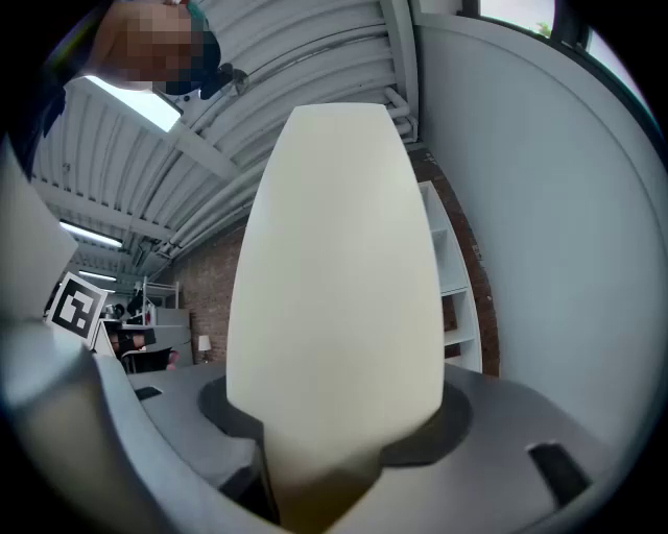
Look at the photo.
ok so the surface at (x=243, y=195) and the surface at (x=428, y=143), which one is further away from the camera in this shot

surface at (x=243, y=195)

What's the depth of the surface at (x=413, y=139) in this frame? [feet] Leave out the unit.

3.7

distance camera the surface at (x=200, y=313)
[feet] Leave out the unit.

5.9

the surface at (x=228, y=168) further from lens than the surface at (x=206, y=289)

No.

